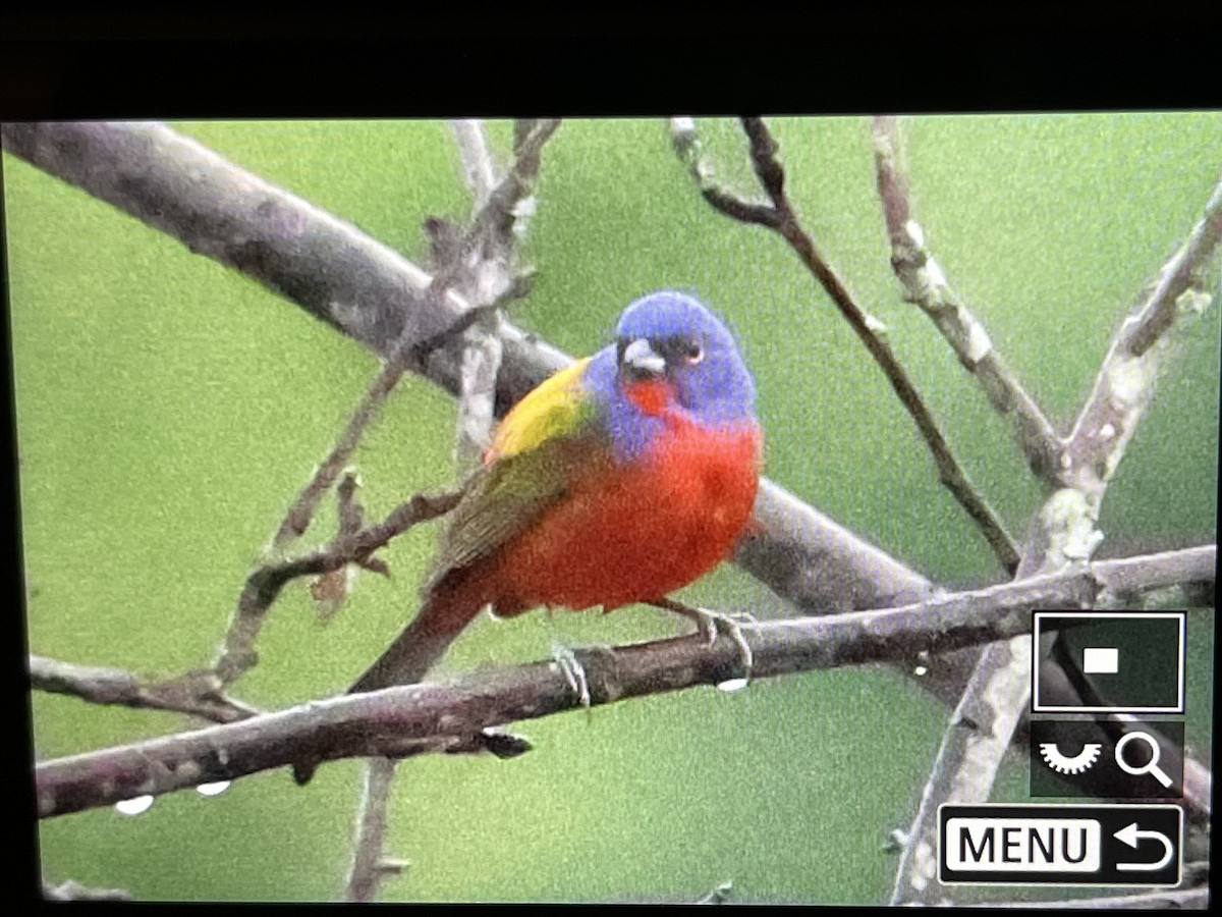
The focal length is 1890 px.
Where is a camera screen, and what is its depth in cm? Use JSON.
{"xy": [616, 505], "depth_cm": 9.8}
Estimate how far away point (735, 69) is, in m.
0.097
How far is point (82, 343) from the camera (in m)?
0.100
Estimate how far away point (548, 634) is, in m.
0.100
